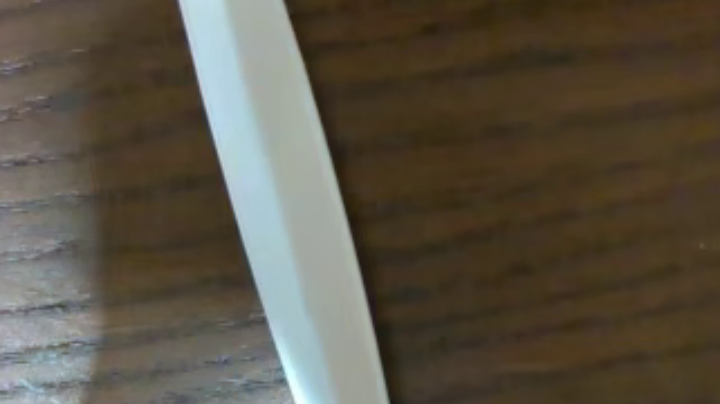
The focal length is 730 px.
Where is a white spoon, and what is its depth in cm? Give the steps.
Pixel: (274, 155)
Endpoints: (270, 323), (365, 296)
Apparent span = sqrt((365 - 270)**2 + (323 - 296)**2) = 99 px
Actual span ~ 1.1 cm
Distance from the camera = focal length * actual span / apparent span = 730 * 1.1 / 99 = 8.1 cm
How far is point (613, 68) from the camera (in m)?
0.07
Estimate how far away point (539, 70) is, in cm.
7.5
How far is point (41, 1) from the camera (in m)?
0.07
